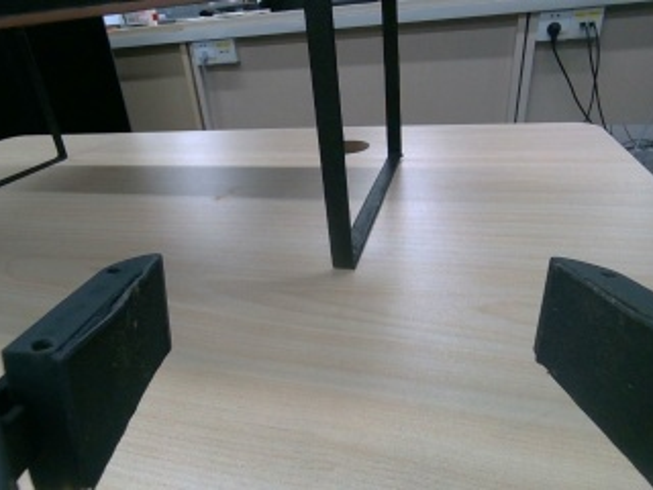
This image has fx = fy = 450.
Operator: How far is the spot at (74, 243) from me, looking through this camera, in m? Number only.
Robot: 0.397
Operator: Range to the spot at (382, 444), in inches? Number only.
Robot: 7.8
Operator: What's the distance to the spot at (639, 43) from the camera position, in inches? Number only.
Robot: 48.8
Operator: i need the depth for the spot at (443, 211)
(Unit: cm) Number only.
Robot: 39.8
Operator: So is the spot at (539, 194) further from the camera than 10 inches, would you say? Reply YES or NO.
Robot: YES
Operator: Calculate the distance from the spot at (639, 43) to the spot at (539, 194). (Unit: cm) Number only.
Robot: 117.2
